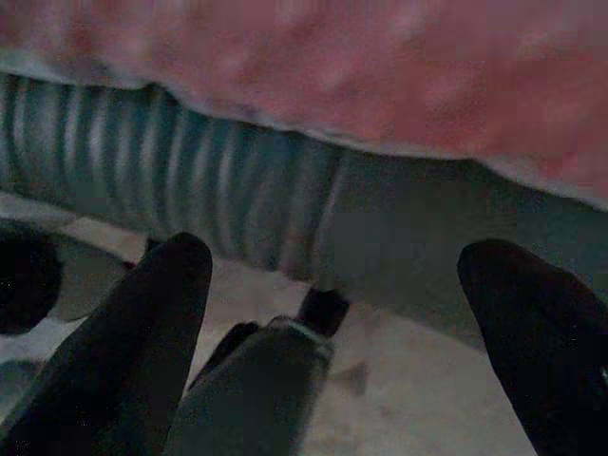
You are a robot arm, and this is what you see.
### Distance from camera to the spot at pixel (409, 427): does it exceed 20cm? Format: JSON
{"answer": true}

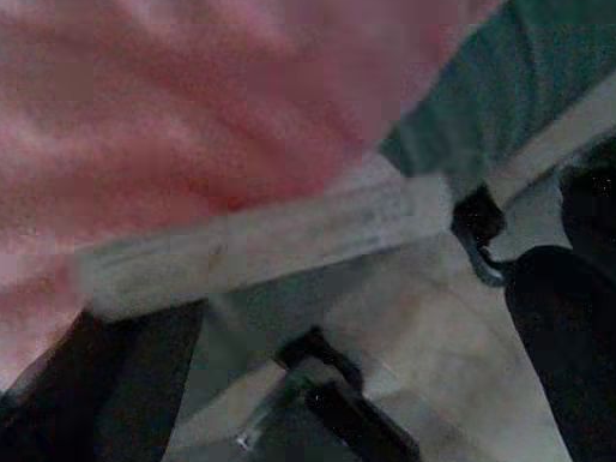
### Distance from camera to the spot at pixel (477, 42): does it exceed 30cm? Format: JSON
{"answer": false}

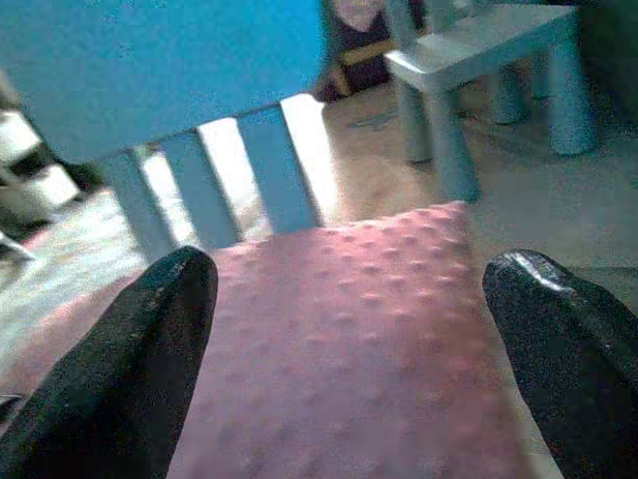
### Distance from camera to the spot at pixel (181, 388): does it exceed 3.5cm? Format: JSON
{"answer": true}

